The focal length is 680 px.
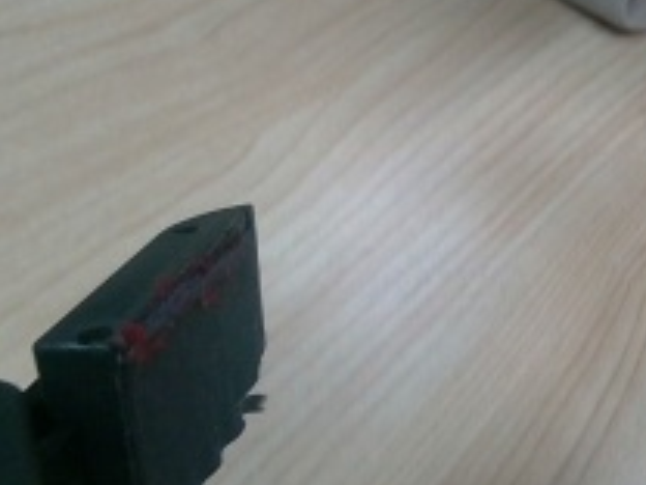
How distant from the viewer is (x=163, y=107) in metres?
0.21

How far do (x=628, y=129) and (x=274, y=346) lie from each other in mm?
128

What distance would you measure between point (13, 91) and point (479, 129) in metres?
0.14

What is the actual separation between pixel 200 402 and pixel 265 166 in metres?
0.12

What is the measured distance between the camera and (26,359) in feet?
0.54

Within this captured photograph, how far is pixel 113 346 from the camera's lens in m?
0.07

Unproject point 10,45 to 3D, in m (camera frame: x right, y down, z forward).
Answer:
(-0.096, -0.062, 0.232)

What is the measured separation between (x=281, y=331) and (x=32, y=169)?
0.09 m

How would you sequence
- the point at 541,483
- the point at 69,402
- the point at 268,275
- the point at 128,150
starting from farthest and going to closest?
the point at 128,150 → the point at 268,275 → the point at 541,483 → the point at 69,402

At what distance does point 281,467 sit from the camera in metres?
0.14

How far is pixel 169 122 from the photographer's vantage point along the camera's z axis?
208 millimetres

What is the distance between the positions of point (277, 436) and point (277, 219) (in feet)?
0.20

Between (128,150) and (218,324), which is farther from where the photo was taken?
(128,150)

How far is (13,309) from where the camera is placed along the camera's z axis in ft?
0.56

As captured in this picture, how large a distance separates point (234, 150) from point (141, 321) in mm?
132

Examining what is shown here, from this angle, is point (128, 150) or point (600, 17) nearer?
point (128, 150)

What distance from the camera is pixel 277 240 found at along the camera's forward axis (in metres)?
0.18

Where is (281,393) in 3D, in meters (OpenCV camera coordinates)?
(-0.008, 0.033, 0.153)

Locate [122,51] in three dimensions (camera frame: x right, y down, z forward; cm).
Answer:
(-6.2, -6.1, 23.0)

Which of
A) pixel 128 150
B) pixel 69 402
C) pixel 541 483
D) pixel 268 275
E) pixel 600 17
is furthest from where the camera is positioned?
pixel 600 17

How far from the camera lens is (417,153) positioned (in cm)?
19.7

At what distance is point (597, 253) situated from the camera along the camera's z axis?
171 mm

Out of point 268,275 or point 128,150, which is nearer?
point 268,275
